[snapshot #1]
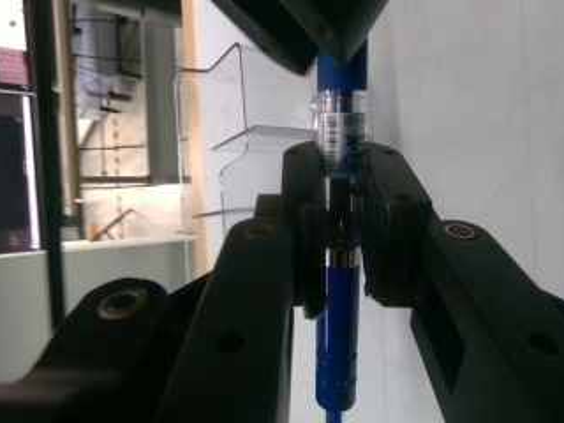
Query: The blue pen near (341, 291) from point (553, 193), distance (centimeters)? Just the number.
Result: 10.8
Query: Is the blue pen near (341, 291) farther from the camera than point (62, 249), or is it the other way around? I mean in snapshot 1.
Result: point (62, 249)
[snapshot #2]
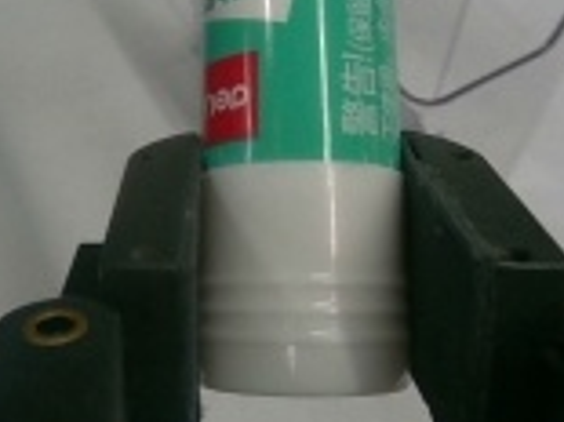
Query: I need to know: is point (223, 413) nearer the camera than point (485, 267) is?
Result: no
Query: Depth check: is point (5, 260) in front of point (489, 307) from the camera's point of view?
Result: no
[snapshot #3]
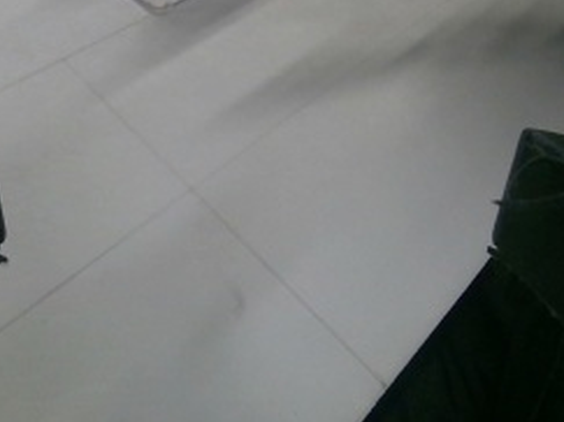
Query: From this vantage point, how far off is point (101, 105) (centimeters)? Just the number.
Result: 21.9
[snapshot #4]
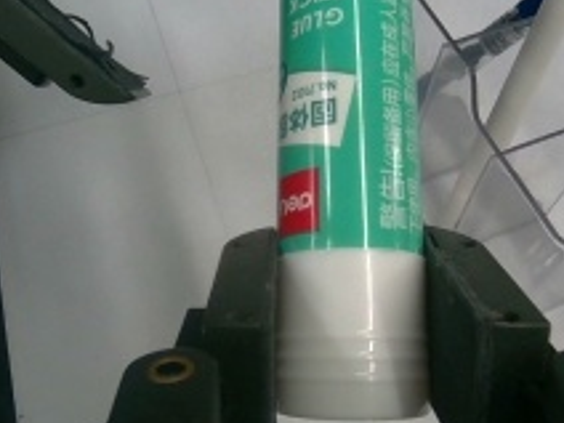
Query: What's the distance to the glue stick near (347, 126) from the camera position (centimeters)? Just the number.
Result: 9.6
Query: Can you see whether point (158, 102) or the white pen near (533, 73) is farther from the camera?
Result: point (158, 102)
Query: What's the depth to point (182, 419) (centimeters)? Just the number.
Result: 6.1
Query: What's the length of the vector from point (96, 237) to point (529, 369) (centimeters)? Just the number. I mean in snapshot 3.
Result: 21.8
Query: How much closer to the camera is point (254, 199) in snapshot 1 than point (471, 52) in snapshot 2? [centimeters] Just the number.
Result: 7.4
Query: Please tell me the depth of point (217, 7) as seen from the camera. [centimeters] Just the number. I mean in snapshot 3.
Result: 26.9
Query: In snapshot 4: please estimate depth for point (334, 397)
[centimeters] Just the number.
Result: 8.6
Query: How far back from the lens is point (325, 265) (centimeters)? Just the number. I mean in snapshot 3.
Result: 21.2
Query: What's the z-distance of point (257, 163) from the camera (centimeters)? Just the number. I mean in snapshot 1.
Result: 19.0
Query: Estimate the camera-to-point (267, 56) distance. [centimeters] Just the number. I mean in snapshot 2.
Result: 9.2
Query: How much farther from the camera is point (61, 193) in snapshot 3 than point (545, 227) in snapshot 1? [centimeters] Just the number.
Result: 4.2
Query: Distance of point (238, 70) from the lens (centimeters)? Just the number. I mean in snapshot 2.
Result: 9.3
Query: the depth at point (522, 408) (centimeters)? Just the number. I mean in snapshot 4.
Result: 7.3
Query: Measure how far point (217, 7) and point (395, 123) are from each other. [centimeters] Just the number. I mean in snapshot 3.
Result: 11.4
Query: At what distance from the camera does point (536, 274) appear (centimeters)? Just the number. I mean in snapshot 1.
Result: 15.6
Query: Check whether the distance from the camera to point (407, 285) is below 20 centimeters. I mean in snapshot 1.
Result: yes
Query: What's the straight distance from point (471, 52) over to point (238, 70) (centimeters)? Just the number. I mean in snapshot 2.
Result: 18.5
